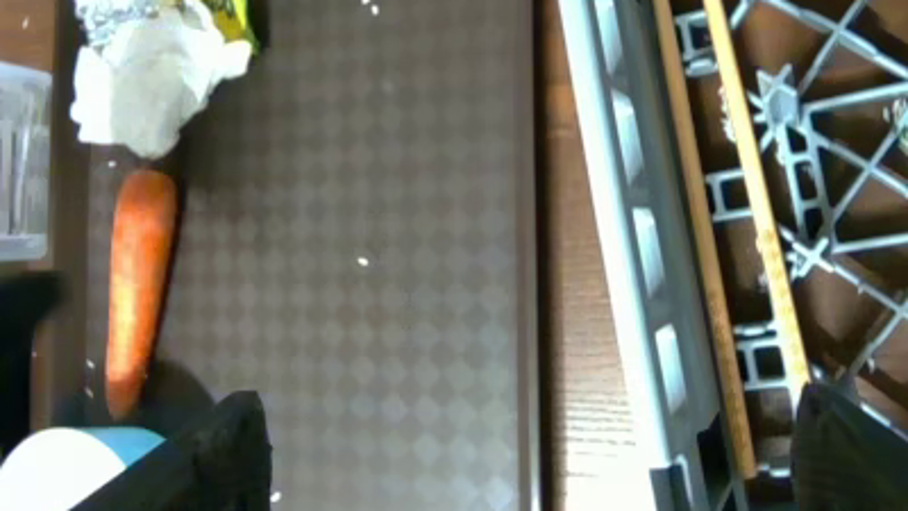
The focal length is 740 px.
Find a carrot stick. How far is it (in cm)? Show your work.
Pixel: (144, 230)
Edges: (125, 415), (149, 171)
Apparent size = √((149 − 125)² + (415 − 171)²) = 245 px
Physical size ≈ 13.4 cm
Distance = focal length × physical size / apparent size = 740 × 13.4 / 245 = 40.5 cm
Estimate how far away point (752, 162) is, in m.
0.28
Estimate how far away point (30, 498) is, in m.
0.38
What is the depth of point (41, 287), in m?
0.30
